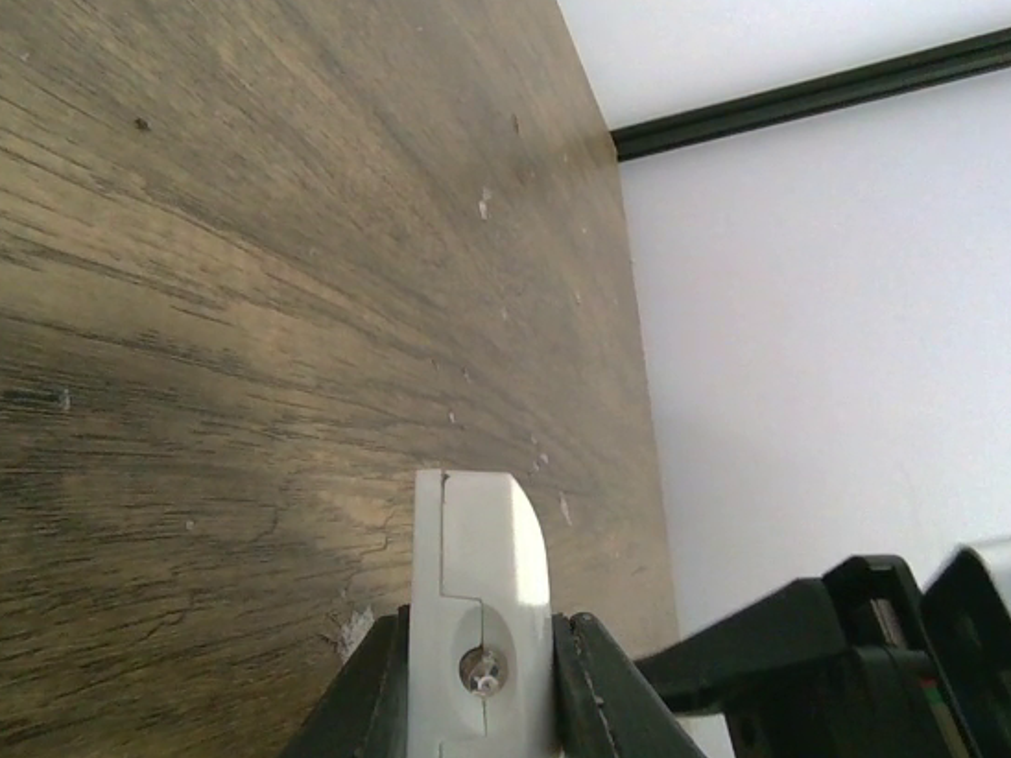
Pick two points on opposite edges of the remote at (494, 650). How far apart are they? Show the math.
True size ≈ 1.5 cm
Edge pixels: (410, 650), (552, 650)
Size in the image = 552 − 410 = 142 px
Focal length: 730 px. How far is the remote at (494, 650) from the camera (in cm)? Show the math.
Distance = focal length × true size ÷ size in the image = 730 × 1.5 ÷ 142 = 7.7 cm
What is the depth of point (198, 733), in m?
0.110
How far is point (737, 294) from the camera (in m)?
0.785
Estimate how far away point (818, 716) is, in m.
0.177
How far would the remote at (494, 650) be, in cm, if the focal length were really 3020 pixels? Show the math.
Distance = focal length × true size ÷ size in the image = 3020 × 1.5 ÷ 142 = 31.9 cm
